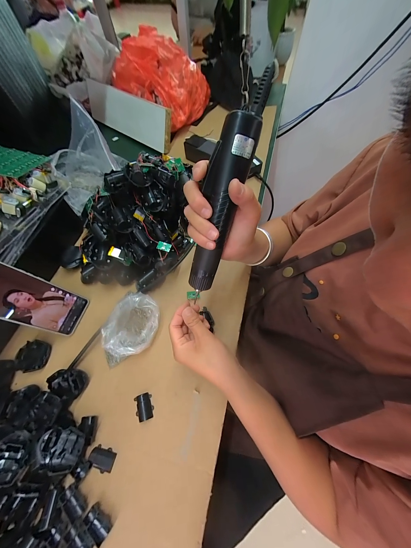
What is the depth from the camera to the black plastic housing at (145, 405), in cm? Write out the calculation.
Opposite edges: (141, 393), (147, 420)
Real size across the view ≈ 4.5 cm
Apparent size = √((147 - 141)² + (420 - 393)²) = 28 px
Focal length ≈ 200 px
Distance = focal length × real size / apparent size = 200 × 4.5 / 28 = 32.1 cm
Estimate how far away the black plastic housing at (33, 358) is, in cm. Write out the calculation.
Opposite edges: (15, 356), (50, 356)
Real size across the view ≈ 6.4 cm
Apparent size = 50 - 15 = 35 px
Distance = focal length × real size / apparent size = 200 × 6.4 / 35 = 36.6 cm
